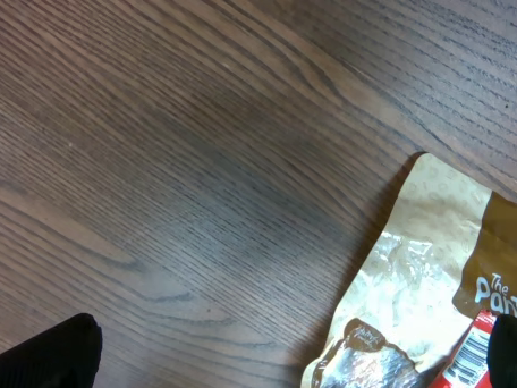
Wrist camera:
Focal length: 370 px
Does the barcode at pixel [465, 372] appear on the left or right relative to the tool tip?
Confirmed: right.

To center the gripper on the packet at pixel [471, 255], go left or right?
Looks like right.

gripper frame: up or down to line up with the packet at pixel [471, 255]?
It's down.

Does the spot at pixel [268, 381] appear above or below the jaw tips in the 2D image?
In the 2D image, the spot at pixel [268, 381] is below the jaw tips.

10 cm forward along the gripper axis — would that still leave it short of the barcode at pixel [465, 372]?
nope

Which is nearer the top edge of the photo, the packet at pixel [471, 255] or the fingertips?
The packet at pixel [471, 255] is closer to the top edge than the fingertips.

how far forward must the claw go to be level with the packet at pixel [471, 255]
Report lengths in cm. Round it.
That'd be 9 cm.

